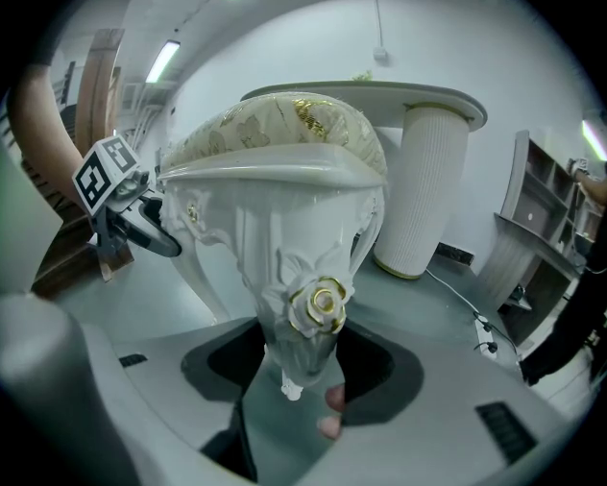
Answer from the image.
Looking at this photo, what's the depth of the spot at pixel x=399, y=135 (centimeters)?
67.3 cm
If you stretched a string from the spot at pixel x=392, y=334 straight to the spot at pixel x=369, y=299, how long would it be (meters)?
0.147 m
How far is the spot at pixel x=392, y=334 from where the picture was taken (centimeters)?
34.4 cm
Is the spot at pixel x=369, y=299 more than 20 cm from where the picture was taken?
yes
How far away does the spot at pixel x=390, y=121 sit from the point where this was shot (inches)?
22.2 in
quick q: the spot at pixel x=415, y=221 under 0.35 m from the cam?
no
